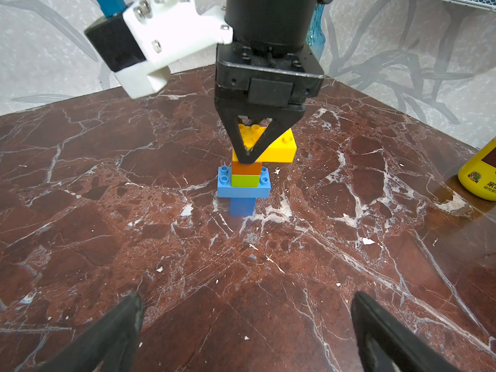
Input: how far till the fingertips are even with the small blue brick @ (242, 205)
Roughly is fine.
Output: 7 in
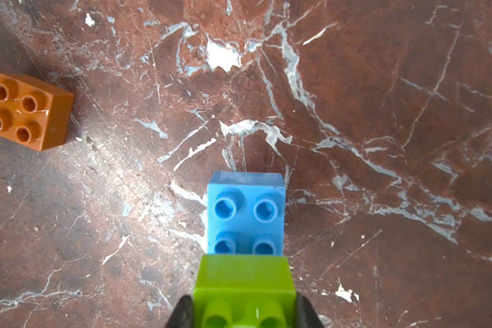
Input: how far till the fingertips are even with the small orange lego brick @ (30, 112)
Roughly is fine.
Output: 3 in
